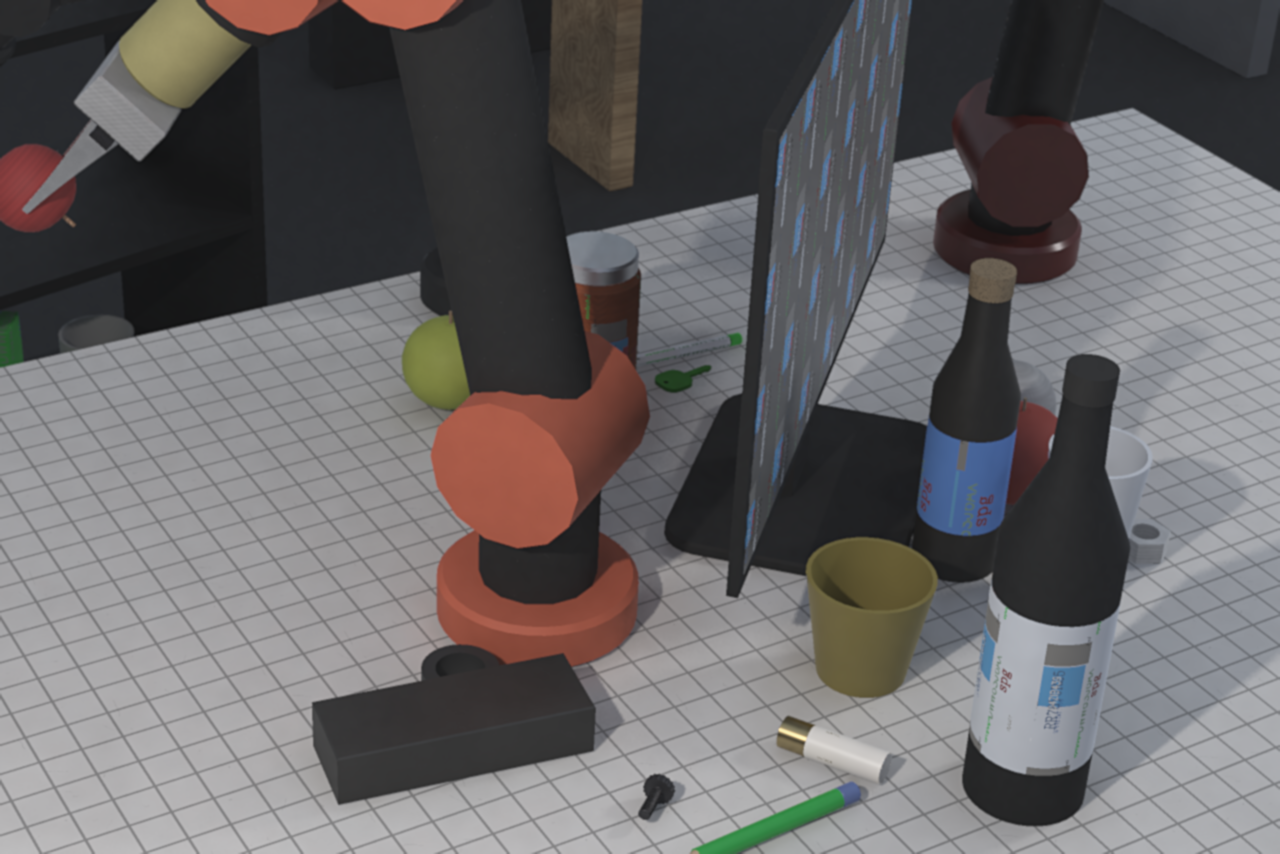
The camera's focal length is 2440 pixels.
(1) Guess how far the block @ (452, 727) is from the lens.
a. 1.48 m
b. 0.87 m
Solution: a. 1.48 m
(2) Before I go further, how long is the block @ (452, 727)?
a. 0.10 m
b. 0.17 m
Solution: b. 0.17 m
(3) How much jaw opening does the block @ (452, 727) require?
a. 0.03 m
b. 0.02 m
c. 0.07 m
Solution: c. 0.07 m
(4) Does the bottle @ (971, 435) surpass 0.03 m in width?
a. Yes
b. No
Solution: a. Yes
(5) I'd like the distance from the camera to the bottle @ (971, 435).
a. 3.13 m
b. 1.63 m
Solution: b. 1.63 m
